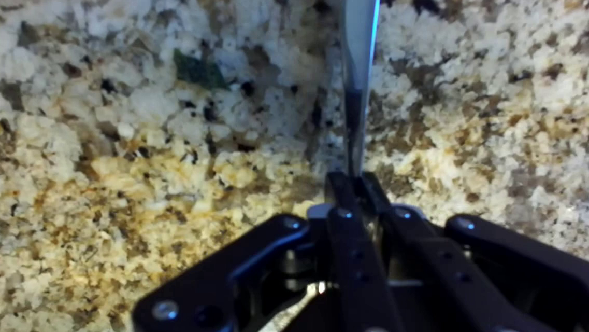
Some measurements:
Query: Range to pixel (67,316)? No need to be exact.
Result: Somewhere near 18 cm.
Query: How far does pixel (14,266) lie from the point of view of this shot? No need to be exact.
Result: It's roughly 17 cm from the lens.
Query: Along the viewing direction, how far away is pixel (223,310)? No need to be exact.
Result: The camera is 9 cm from pixel (223,310).
